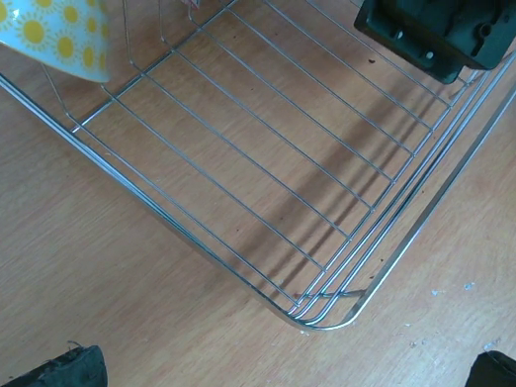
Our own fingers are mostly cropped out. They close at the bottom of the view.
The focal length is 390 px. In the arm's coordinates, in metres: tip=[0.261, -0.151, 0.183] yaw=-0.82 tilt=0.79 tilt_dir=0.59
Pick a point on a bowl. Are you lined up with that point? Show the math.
Bowl: pixel (61, 34)
Going straight down, the gripper lands at: (246, 368)
Offset right in the picture ≈ -0.113 m
Offset up in the picture ≈ 0.168 m
Picture right, in the arm's axes = (cos(yaw), sin(yaw)) = (cos(-0.82), sin(-0.82)) = (0.682, -0.731)
Picture up, in the arm's axes = (-sin(yaw), cos(yaw)) = (0.731, 0.682)
Move = offset right × picture right + offset up × picture up = -0.113 × (0.682, -0.731) + 0.168 × (0.731, 0.682) = (0.046, 0.197) m
Goal = tip + move = (0.261, -0.151) + (0.046, 0.197) = (0.307, 0.046) m
Length of the move = √(0.046² + 0.197²) = 0.202 m
Lined up (within 0.02 m)? 0.202 ≥ 0.02, so no
